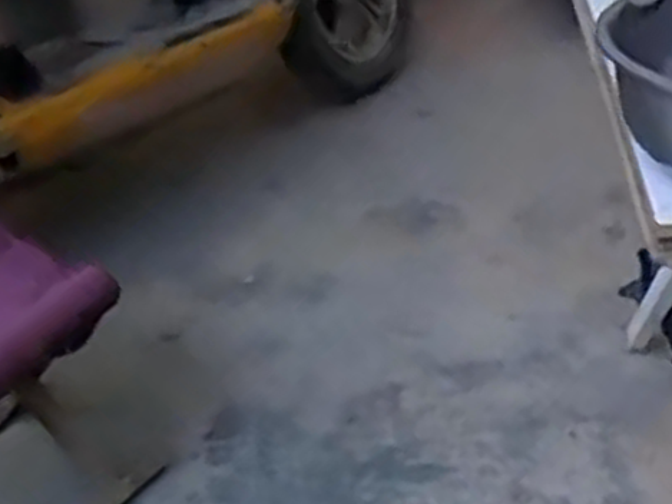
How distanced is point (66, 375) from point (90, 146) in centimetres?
31.8

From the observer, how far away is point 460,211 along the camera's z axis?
1.63 meters

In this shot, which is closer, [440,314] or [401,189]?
[440,314]

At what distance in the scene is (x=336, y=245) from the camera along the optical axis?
5.112ft

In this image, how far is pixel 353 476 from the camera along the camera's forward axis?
3.919 feet

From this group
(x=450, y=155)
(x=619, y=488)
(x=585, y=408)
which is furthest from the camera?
(x=450, y=155)

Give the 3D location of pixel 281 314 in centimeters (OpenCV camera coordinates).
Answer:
(-7.5, 8.6, 142.5)

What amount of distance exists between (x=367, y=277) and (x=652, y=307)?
1.434 feet

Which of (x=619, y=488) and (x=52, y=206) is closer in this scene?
(x=619, y=488)

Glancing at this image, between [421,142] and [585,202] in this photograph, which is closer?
[585,202]

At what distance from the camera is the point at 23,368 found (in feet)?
3.39

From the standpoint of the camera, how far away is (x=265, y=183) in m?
1.65

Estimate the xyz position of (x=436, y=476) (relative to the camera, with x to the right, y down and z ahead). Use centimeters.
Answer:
(11.5, 25.8, 118.9)

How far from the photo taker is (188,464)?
4.009ft

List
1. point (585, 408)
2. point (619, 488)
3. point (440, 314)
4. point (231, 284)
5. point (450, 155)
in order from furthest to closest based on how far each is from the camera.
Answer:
point (450, 155) > point (231, 284) > point (440, 314) > point (585, 408) > point (619, 488)

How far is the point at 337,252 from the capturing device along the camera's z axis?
154.5 centimetres

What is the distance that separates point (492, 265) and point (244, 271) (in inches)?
14.42

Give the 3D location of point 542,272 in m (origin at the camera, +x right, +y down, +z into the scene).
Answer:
(0.290, 0.030, 1.469)

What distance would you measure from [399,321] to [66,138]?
1.668ft

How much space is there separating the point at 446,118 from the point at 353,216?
0.34 m

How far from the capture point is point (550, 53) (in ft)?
6.59

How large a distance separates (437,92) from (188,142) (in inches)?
20.52

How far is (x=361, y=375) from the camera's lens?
132.6 cm
